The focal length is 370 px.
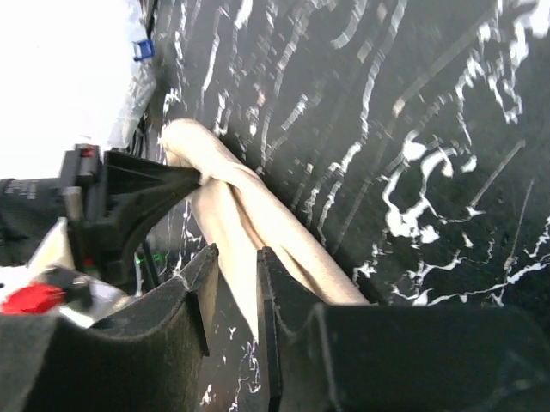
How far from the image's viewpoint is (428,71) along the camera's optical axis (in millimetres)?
145

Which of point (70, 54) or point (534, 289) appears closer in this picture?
point (534, 289)

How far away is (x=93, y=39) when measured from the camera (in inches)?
19.91

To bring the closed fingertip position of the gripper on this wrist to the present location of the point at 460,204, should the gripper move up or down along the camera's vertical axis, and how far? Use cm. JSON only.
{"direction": "up", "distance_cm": 2.0}

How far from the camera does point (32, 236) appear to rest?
222mm

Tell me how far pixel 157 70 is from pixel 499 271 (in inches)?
16.91

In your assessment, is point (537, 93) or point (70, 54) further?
point (70, 54)

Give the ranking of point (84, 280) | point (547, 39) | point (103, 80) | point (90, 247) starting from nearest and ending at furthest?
point (547, 39)
point (84, 280)
point (90, 247)
point (103, 80)

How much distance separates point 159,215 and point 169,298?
0.680ft

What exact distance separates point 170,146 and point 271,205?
5.24 inches

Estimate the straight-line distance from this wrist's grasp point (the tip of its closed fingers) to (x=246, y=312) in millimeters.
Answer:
99

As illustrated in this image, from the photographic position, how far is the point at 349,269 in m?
0.186

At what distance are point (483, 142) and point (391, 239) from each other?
5.3 centimetres

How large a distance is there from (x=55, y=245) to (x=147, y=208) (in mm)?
73

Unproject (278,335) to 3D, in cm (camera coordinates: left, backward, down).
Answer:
(-0.1, -7.3, 2.6)

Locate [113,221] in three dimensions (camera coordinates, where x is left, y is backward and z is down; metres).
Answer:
(0.097, -0.218, 0.009)

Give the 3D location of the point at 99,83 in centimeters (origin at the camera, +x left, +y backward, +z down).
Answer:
(22.9, -47.2, -15.9)

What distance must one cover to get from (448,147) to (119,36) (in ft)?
1.354

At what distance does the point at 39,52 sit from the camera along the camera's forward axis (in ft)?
1.805

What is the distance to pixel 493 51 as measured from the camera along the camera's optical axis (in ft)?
0.409

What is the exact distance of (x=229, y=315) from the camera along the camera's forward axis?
12.15 inches

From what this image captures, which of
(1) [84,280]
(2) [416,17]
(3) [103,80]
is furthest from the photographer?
(3) [103,80]

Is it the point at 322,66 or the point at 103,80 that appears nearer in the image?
the point at 322,66

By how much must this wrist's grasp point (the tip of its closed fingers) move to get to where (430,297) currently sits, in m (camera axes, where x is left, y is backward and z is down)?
(-0.077, 0.000, 0.017)

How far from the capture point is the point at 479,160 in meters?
0.130

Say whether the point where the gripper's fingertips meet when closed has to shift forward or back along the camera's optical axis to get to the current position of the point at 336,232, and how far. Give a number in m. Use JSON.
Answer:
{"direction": "forward", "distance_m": 0.044}

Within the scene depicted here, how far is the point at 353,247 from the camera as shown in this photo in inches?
7.19
